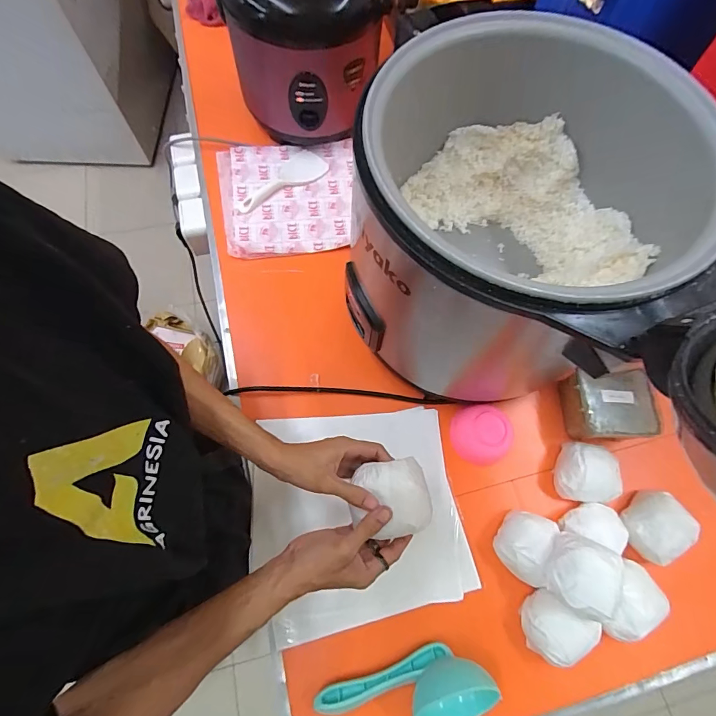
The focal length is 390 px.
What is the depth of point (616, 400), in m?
0.546
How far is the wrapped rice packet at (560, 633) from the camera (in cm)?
47.5
